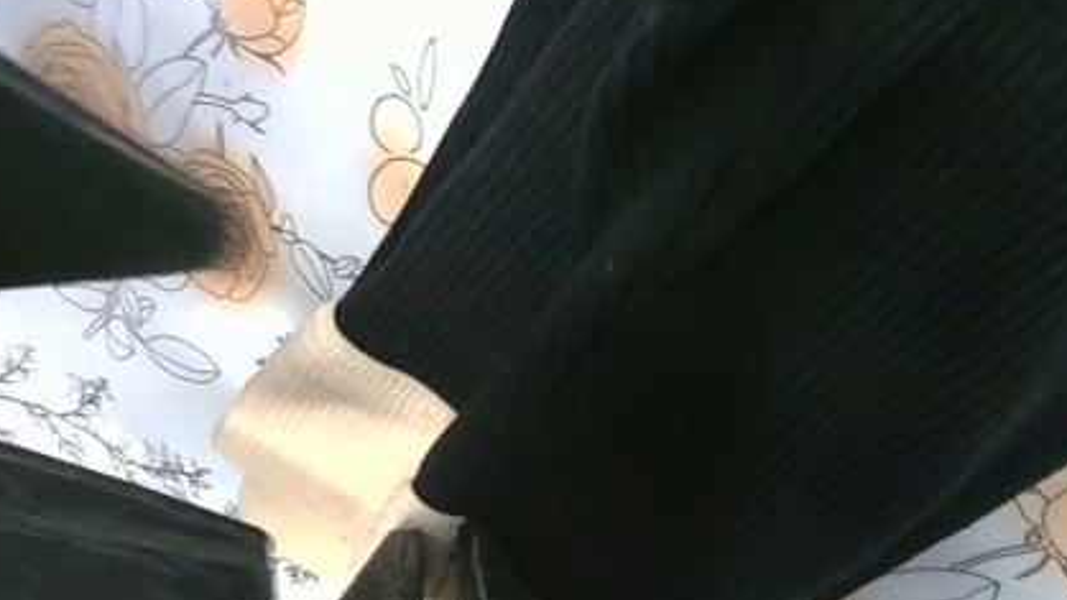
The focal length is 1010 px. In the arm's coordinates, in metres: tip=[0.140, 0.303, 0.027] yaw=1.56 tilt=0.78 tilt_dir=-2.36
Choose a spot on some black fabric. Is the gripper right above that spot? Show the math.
Black fabric: at (861, 208)
Where the gripper would land: (441, 553)
Error right in the image ≈ 0.052 m
Error up in the image ≈ 0.056 m
Image right, in the arm's axes = (cos(yaw), sin(yaw)) = (cos(1.56), sin(1.56)) = (0.011, 1.000)
Image up, in the arm's axes = (-sin(yaw), cos(yaw)) = (-1.000, 0.011)
Move = error right × image right + error up × image up = 0.052 × (0.011, 1.000) + 0.056 × (-1.000, 0.011) = (-0.055, 0.053) m
Goal = tip + move = (0.140, 0.303) + (-0.055, 0.053) = (0.085, 0.356) m
Length of the move = √((-0.055)² + 0.053²) = 0.076 m
Lined up (within 0.02 m)? 0.076 ≥ 0.02, so no
